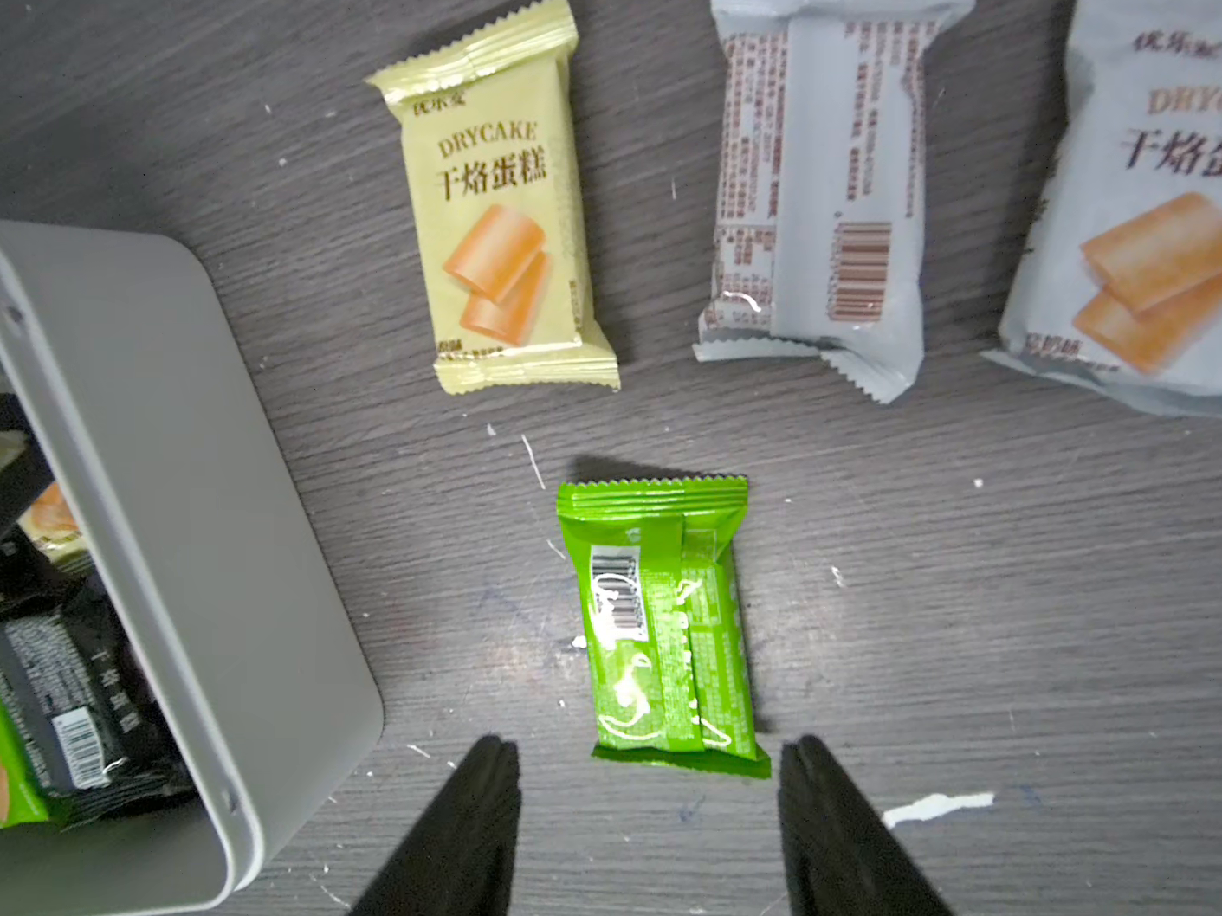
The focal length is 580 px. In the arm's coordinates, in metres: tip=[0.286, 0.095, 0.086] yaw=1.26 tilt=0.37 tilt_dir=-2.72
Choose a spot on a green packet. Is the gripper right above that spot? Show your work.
Green packet: at (646, 532)
Spot straight below the gripper: (734, 580)
Offset right in the picture ≈ -0.025 m
Offset up in the picture ≈ 0.011 m
Picture right, in the arm's axes = (cos(yaw), sin(yaw)) = (cos(1.26), sin(1.26)) = (0.306, 0.952)
Picture up, in the arm's axes = (-sin(yaw), cos(yaw)) = (-0.952, 0.306)
Move = offset right * picture right + offset up * picture up = -0.025 * (0.306, 0.952) + 0.011 * (-0.952, 0.306) = (-0.018, -0.020) m
Target = tip + move = (0.286, 0.095) + (-0.018, -0.020) = (0.268, 0.075) m
Length of the move = sqrt((-0.018)^2 + (-0.020)^2) = 0.027 m
Lined up (within 0.02 m)? 0.027 >= 0.02, so no
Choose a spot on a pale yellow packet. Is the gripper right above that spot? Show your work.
Pale yellow packet: at (478, 99)
Spot straight below the gripper: (734, 580)
Offset right in the picture ≈ -0.065 m
Offset up in the picture ≈ 0.116 m
Picture right, in the arm's axes = (cos(yaw), sin(yaw)) = (cos(1.26), sin(1.26)) = (0.306, 0.952)
Picture up, in the arm's axes = (-sin(yaw), cos(yaw)) = (-0.952, 0.306)
Move = offset right * picture right + offset up * picture up = -0.065 * (0.306, 0.952) + 0.116 * (-0.952, 0.306) = (-0.130, -0.026) m
Target = tip + move = (0.286, 0.095) + (-0.130, -0.026) = (0.156, 0.069) m
Length of the move = sqrt((-0.130)^2 + (-0.026)^2) = 0.133 m
Lined up (within 0.02 m)? 0.133 >= 0.02, so no
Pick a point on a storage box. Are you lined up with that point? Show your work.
Storage box: at (97, 306)
Spot straight below the gripper: (734, 580)
Offset right in the picture ≈ -0.169 m
Offset up in the picture ≈ 0.069 m
Picture right, in the arm's axes = (cos(yaw), sin(yaw)) = (cos(1.26), sin(1.26)) = (0.306, 0.952)
Picture up, in the arm's axes = (-sin(yaw), cos(yaw)) = (-0.952, 0.306)
Move = offset right * picture right + offset up * picture up = -0.169 * (0.306, 0.952) + 0.069 * (-0.952, 0.306) = (-0.117, -0.140) m
Target = tip + move = (0.286, 0.095) + (-0.117, -0.140) = (0.169, -0.045) m
Length of the move = sqrt((-0.117)^2 + (-0.140)^2) = 0.182 m
Lined up (within 0.02 m)? 0.182 >= 0.02, so no
